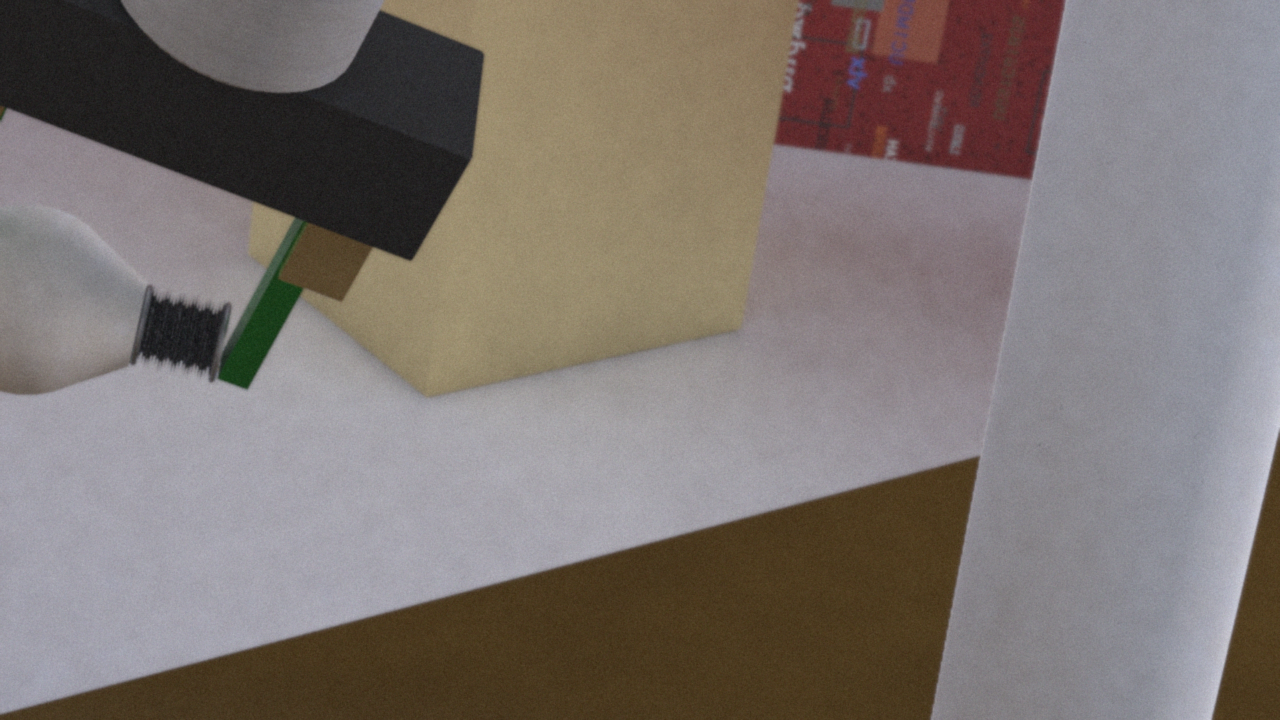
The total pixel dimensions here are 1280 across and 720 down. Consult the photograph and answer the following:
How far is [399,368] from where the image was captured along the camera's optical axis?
284.1cm

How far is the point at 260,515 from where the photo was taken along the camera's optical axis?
102.12 inches

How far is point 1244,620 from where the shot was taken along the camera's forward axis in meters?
1.326

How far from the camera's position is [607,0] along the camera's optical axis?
273.4 cm

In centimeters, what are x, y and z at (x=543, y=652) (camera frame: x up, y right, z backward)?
(-11.5, -3.8, -122.4)

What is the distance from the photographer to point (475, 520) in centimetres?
263.7

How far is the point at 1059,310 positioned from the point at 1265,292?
4.6 cm

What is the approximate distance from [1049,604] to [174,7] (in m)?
0.275

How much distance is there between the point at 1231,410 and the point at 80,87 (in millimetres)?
324

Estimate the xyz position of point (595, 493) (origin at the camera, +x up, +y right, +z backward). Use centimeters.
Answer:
(-11.6, -3.9, -270.8)

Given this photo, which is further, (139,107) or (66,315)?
(66,315)

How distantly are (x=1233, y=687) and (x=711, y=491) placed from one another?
147.7cm

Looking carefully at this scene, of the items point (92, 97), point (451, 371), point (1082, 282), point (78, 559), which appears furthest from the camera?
point (451, 371)

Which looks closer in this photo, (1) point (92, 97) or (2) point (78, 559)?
(1) point (92, 97)

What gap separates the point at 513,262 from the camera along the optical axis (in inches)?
110.45

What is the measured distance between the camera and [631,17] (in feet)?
9.056

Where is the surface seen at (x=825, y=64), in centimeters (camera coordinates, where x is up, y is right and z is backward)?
(32.5, 20.4, -342.7)

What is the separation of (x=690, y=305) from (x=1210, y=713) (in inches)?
87.02

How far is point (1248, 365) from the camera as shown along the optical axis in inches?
27.97

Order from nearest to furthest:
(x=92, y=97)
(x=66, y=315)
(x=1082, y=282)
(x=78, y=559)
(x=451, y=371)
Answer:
(x=1082, y=282) < (x=92, y=97) < (x=66, y=315) < (x=78, y=559) < (x=451, y=371)

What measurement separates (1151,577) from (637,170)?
2135mm

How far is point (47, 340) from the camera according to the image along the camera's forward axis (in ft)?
2.961
